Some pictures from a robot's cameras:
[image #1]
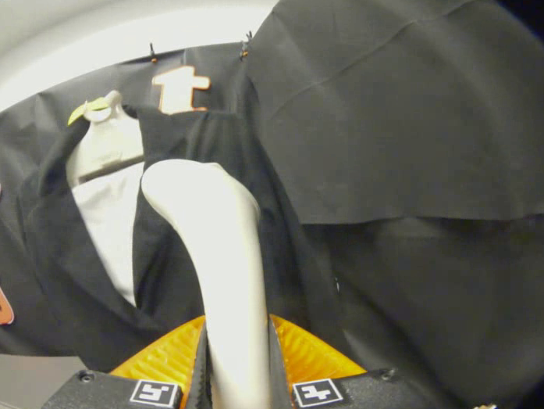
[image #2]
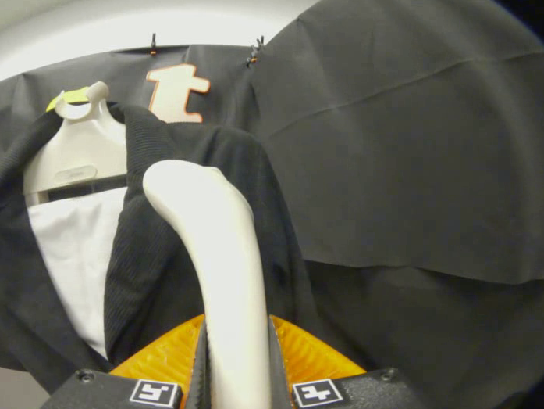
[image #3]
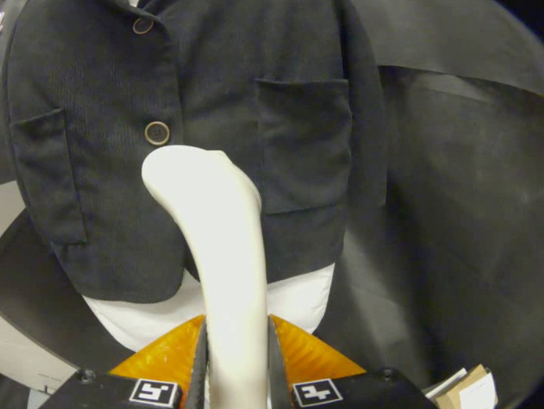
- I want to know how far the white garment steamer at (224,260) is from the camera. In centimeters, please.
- 12.3 cm
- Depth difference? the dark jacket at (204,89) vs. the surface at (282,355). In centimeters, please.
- 9.6 cm
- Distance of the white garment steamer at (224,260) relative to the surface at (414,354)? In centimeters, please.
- 91.0 cm
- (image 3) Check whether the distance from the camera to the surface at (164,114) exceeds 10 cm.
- yep
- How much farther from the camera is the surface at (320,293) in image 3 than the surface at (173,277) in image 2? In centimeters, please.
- 11.1 cm
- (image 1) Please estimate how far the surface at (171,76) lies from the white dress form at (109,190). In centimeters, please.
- 73.0 cm
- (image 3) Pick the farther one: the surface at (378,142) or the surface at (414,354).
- the surface at (414,354)
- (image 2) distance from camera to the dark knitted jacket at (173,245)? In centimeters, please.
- 20.3 cm
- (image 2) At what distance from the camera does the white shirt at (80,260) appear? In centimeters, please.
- 18.1 cm
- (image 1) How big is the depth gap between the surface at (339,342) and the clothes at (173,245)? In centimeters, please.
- 6.1 cm
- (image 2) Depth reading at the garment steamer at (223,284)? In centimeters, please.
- 11.6 cm
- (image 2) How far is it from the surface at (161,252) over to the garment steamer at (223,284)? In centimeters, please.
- 10.6 cm
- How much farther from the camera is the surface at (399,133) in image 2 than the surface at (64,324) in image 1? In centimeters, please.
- 15.8 cm
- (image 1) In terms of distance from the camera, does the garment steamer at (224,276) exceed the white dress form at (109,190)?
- nope
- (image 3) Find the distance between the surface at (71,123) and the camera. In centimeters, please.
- 15.7 cm
